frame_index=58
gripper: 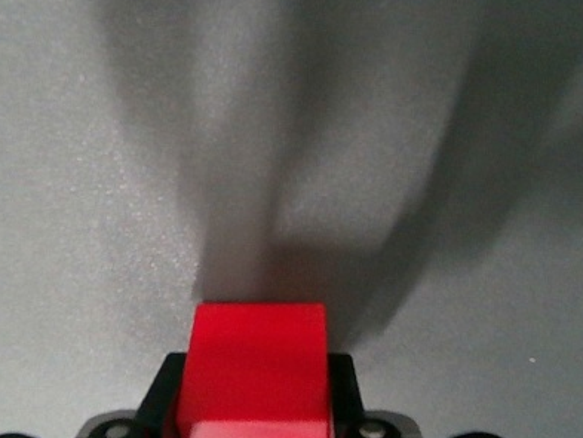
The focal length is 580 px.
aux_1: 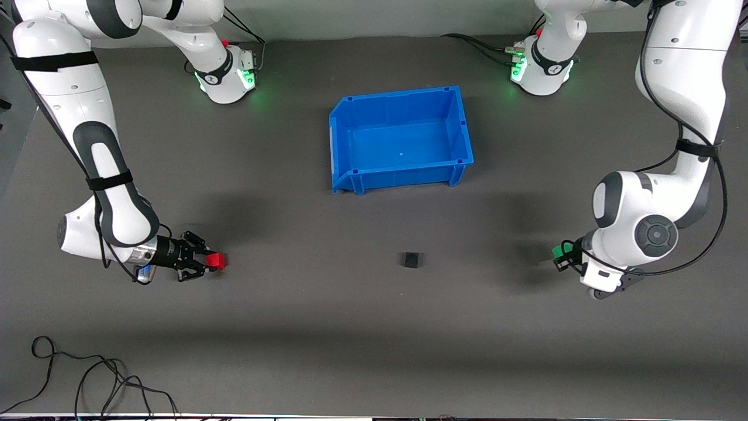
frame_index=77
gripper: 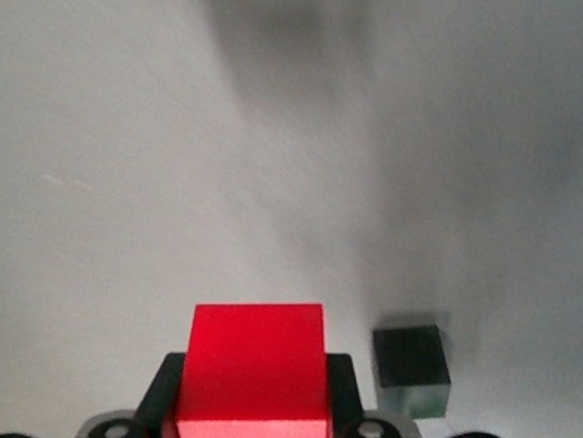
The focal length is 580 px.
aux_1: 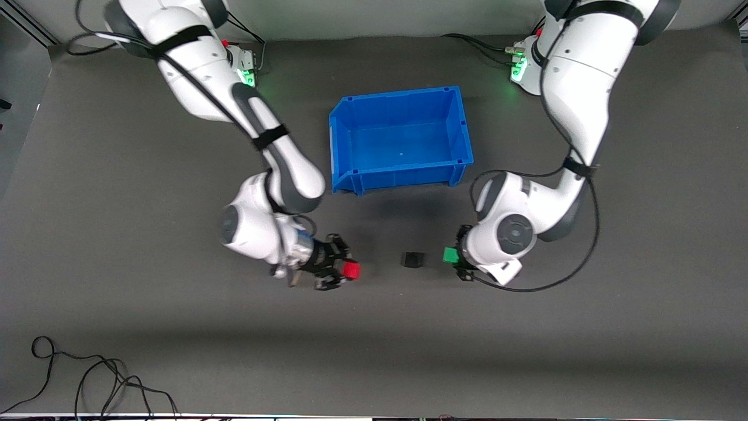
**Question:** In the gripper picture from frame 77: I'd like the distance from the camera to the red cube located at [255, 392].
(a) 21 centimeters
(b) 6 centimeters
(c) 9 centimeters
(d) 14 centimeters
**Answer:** (d)

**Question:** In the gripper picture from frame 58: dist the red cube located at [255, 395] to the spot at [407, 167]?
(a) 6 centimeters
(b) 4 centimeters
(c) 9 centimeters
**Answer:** (a)

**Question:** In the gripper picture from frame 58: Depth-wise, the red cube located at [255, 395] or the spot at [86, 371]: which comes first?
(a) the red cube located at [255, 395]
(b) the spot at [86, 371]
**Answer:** (a)

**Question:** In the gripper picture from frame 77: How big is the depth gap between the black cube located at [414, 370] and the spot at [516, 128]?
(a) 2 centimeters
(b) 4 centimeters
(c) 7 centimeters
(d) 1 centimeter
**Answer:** (c)

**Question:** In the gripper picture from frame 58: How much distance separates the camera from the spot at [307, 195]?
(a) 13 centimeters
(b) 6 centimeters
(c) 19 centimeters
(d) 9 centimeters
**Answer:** (a)

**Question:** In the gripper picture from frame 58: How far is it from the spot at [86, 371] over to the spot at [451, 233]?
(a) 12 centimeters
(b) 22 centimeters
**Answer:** (a)

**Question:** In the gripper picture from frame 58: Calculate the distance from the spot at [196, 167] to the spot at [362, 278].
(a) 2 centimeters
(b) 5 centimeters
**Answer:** (b)

